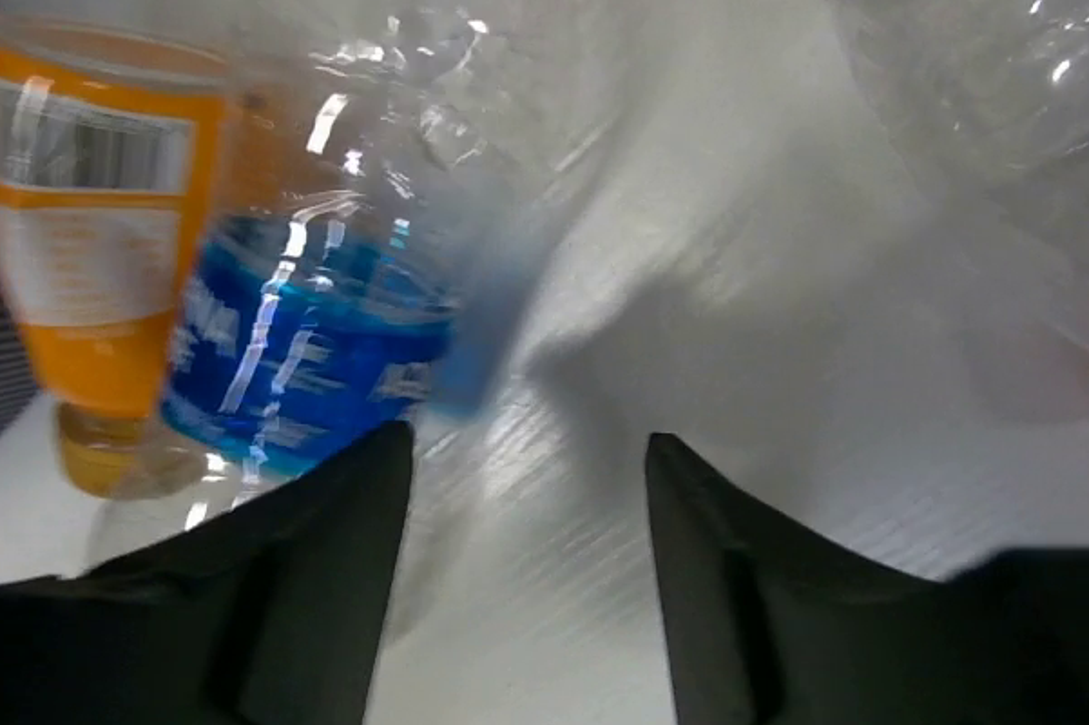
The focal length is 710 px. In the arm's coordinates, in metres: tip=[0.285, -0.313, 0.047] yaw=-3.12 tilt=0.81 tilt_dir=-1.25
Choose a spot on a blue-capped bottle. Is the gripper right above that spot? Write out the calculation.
Blue-capped bottle: at (406, 133)
Where the gripper would land: (570, 417)
Gap right in the picture: about -0.044 m
Gap up in the picture: about 0.072 m
Picture right, in the arm's axes = (cos(yaw), sin(yaw)) = (cos(-3.12), sin(-3.12)) = (-1.000, -0.022)
Picture up, in the arm's axes = (-sin(yaw), cos(yaw)) = (0.022, -1.000)
Move = gap right * picture right + gap up * picture up = -0.044 * (-1.000, -0.022) + 0.072 * (0.022, -1.000) = (0.046, -0.071) m
New position = tip + move = (0.285, -0.313) + (0.046, -0.071) = (0.331, -0.384) m
Distance to move = sqrt(0.046^2 + (-0.071)^2) = 0.085 m
Lined up (within 0.02 m)? 0.085 >= 0.02, so no
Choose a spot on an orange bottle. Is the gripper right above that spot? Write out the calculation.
Orange bottle: at (96, 118)
Where the gripper would land: (570, 417)
Gap right in the picture: about -0.077 m
Gap up in the picture: about 0.065 m
Picture right, in the arm's axes = (cos(yaw), sin(yaw)) = (cos(-3.12), sin(-3.12)) = (-1.000, -0.022)
Picture up, in the arm's axes = (-sin(yaw), cos(yaw)) = (0.022, -1.000)
Move = gap right * picture right + gap up * picture up = -0.077 * (-1.000, -0.022) + 0.065 * (0.022, -1.000) = (0.078, -0.063) m
New position = tip + move = (0.285, -0.313) + (0.078, -0.063) = (0.363, -0.376) m
Distance to move = sqrt(0.078^2 + (-0.063)^2) = 0.100 m
Lined up (within 0.02 m)? 0.100 >= 0.02, so no
